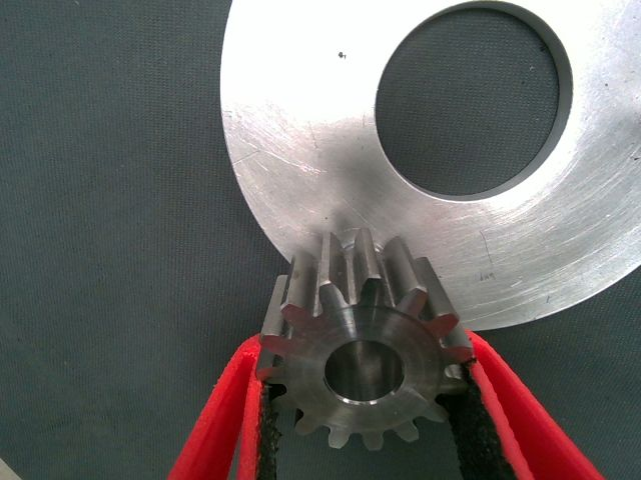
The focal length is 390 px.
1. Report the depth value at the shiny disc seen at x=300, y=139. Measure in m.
Roughly 0.108 m.
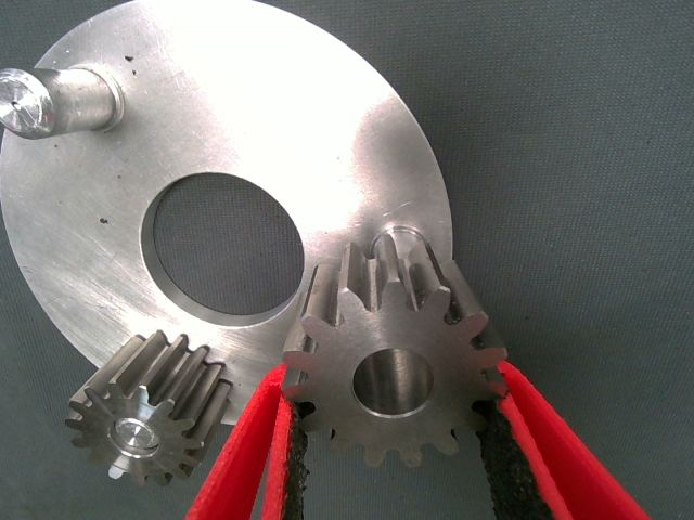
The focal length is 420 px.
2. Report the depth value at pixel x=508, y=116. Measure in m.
Roughly 0.110 m.
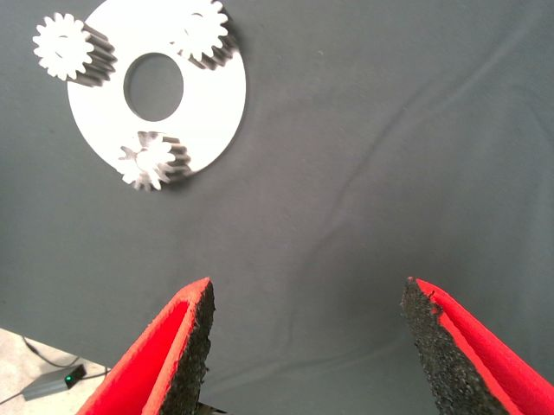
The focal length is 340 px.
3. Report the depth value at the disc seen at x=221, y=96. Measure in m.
Roughly 0.238 m.
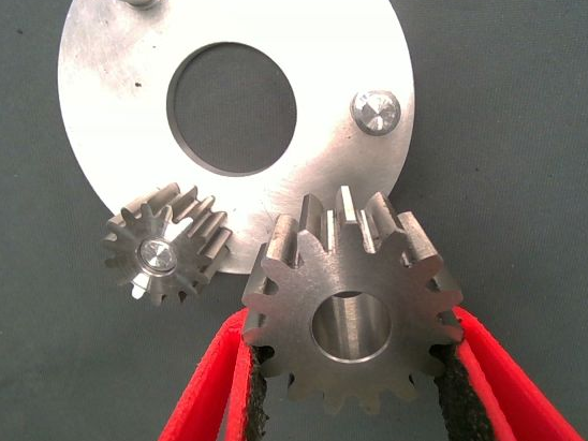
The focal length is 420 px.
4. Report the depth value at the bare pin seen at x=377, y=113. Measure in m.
Roughly 0.144 m.
